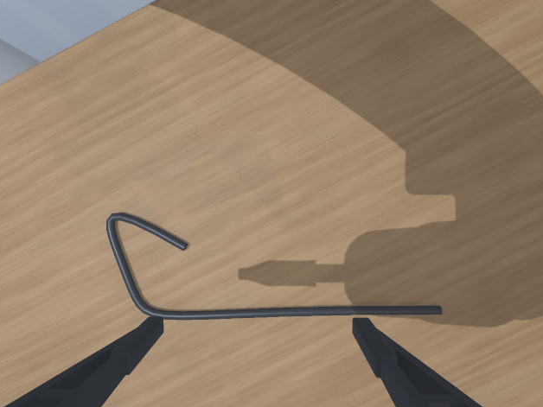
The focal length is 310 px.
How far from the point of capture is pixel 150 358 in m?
0.232

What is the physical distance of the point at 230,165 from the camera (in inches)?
9.00

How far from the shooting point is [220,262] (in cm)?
23.0

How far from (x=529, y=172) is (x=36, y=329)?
38.5 cm

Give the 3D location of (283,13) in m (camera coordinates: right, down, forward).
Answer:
(0.009, -0.145, 0.227)

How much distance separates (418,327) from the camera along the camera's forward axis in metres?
0.227

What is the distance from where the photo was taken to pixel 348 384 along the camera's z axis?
0.750 feet

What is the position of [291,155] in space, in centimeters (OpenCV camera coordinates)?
(1.5, -3.6, 22.8)

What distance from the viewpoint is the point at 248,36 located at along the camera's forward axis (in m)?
0.227

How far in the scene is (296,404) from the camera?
0.753 ft

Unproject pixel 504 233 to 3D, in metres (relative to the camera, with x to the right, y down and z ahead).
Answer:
(0.167, 0.021, 0.225)

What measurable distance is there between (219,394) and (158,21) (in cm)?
28.7

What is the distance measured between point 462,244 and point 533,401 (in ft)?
0.394

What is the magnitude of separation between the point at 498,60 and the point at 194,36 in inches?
8.89

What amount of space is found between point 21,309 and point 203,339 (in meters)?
0.143

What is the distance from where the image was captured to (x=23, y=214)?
0.233m

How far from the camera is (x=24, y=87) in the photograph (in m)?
0.231

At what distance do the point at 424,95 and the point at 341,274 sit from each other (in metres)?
0.145
